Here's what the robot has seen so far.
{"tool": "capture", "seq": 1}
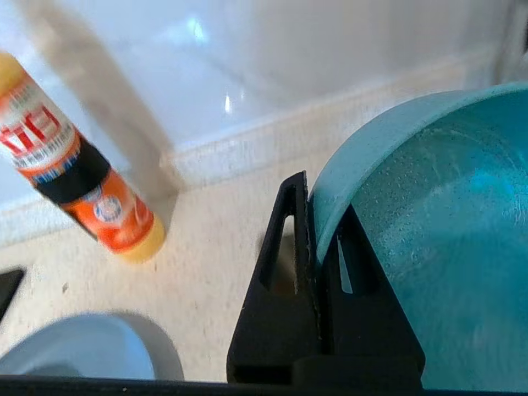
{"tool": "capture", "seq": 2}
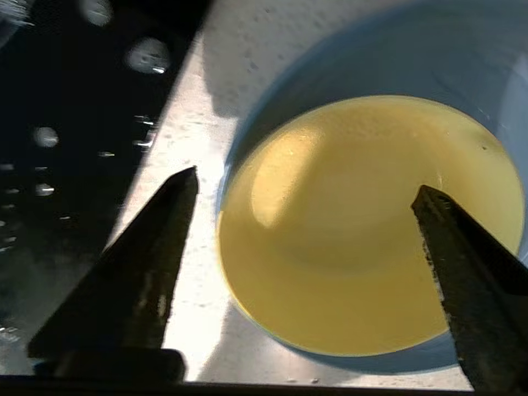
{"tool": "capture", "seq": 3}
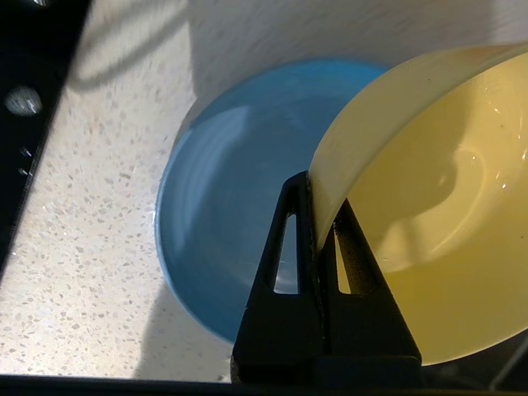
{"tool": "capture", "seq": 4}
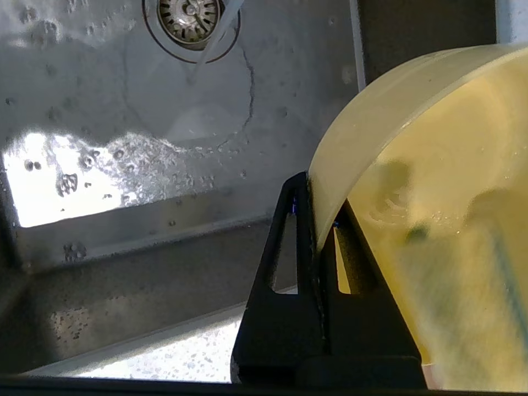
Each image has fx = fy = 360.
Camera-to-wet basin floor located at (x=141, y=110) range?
0.43m from the camera.
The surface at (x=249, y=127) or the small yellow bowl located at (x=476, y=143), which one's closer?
The small yellow bowl located at (x=476, y=143) is closer.
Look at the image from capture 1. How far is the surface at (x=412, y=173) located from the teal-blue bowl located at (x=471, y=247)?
Roughly 0.04m in a straight line.
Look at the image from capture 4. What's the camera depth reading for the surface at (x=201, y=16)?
Maybe 0.44m.
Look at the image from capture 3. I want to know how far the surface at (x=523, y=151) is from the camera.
Roughly 0.14m from the viewpoint.
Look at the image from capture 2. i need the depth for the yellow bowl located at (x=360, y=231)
Looks like 0.17m.
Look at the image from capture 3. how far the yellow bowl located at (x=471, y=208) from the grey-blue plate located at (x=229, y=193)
Just about 0.14m.
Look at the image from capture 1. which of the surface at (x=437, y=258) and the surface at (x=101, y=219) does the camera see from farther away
Probably the surface at (x=101, y=219).
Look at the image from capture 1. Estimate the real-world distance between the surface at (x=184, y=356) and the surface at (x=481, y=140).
Around 0.25m.
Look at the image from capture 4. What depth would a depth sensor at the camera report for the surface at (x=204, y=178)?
That's 0.46m.
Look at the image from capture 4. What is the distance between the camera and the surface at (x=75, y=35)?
Looks like 0.39m.
